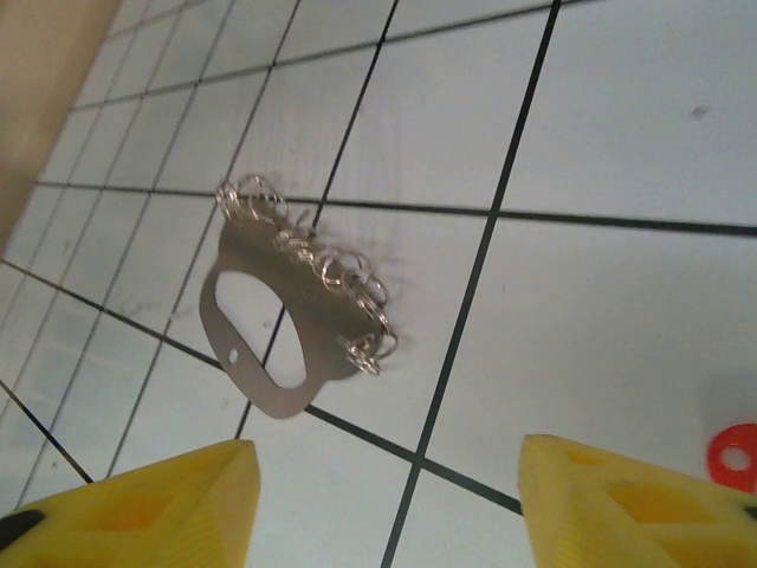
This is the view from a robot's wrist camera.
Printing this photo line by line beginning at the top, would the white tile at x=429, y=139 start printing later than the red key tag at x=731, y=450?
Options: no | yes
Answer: no
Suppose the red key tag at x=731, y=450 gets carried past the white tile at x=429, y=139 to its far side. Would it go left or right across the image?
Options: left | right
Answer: left
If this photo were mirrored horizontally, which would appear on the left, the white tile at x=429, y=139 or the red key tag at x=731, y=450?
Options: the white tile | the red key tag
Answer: the red key tag
